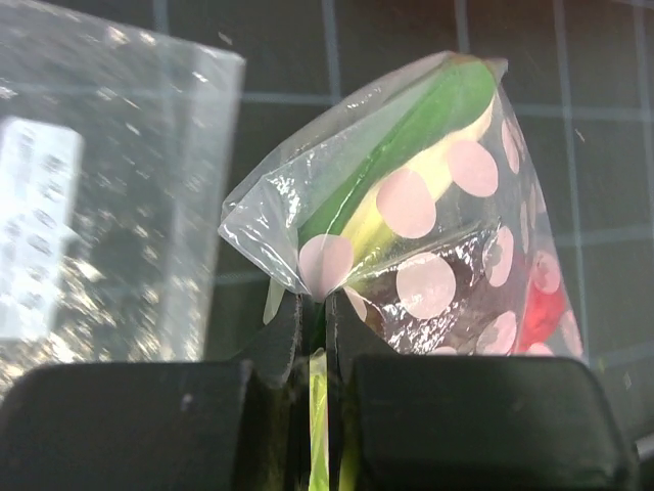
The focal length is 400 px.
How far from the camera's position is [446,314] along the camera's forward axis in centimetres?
16.0

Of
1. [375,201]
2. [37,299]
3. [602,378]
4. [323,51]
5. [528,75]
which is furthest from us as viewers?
[602,378]

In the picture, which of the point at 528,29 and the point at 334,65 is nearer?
the point at 334,65

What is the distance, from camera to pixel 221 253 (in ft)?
0.760

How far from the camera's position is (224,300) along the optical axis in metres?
0.232

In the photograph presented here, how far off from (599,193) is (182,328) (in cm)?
35.4

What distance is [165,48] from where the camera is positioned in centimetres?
22.4

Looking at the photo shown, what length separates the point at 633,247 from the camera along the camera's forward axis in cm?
36.1

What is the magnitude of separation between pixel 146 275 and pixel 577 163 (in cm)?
34.6

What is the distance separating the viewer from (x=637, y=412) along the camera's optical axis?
35.8cm

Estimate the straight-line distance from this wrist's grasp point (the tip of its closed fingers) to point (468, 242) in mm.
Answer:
65

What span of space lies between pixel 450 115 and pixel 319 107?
0.363 ft

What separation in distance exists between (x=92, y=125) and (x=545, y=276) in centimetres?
26.2

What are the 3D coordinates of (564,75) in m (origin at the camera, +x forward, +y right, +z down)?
(0.336, 0.200, -0.146)

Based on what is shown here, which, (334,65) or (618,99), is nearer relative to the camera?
(334,65)

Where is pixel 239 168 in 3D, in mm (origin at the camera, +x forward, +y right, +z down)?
(237, -52, -47)

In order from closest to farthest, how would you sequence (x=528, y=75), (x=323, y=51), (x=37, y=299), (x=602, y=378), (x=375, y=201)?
(x=375, y=201) → (x=37, y=299) → (x=323, y=51) → (x=528, y=75) → (x=602, y=378)

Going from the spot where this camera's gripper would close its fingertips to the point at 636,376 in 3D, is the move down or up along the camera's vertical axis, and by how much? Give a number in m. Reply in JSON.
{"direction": "down", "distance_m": 0.098}

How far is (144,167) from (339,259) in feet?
0.460

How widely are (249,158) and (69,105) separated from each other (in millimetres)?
96

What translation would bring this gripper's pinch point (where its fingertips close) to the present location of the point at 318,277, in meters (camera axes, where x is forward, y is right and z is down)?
(-0.015, 0.000, -0.008)

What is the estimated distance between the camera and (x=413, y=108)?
0.163 m

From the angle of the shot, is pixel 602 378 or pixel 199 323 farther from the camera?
pixel 602 378

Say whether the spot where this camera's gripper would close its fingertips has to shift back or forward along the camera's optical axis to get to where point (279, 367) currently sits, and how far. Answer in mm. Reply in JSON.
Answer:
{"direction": "back", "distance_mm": 73}

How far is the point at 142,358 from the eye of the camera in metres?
0.215

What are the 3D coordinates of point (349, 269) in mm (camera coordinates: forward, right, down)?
(139, 8, 8)

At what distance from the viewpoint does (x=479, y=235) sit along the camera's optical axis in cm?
16.5
